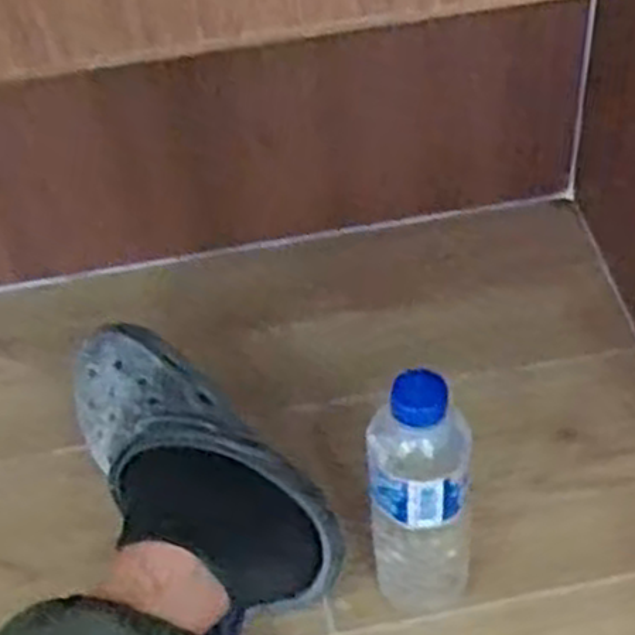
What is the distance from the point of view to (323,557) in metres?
0.681

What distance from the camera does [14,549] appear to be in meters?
0.831

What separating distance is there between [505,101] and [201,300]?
1.020 feet

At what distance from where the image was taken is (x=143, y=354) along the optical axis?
2.562 ft

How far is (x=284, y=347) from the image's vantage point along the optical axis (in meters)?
0.924

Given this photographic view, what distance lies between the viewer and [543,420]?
2.767 ft

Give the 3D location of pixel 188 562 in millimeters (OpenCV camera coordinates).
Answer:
(-77, 146, 645)

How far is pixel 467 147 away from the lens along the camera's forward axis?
38.57 inches

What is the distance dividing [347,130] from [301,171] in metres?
0.058

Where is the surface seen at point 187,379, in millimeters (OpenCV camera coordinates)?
(-89, 45, 770)

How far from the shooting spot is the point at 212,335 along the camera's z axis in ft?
3.025

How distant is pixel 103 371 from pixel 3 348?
0.218 metres

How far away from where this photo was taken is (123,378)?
0.777 m

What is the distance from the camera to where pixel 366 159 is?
0.980 metres

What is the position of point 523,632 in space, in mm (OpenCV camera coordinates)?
(141, 215, 715)
